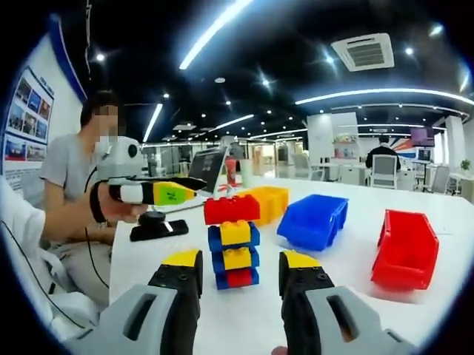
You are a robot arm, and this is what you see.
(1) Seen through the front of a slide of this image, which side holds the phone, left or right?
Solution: left
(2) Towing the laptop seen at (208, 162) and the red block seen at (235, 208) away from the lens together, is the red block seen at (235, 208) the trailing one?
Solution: yes
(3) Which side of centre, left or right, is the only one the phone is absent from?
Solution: right
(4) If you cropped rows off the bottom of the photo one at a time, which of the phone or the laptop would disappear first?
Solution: the phone
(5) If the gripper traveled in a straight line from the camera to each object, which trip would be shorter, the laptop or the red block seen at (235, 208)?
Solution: the red block
